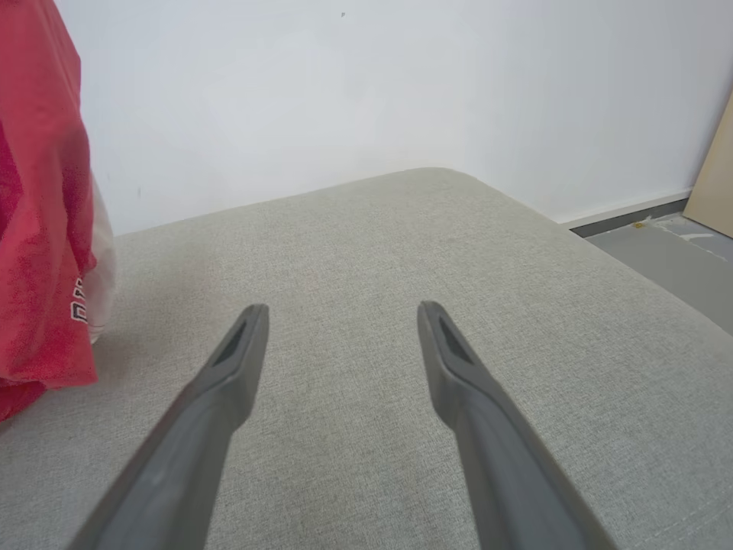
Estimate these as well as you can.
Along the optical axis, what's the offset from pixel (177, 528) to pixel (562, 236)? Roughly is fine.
32 cm
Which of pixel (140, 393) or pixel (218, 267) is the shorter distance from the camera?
pixel (140, 393)
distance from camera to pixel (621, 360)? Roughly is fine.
24 cm
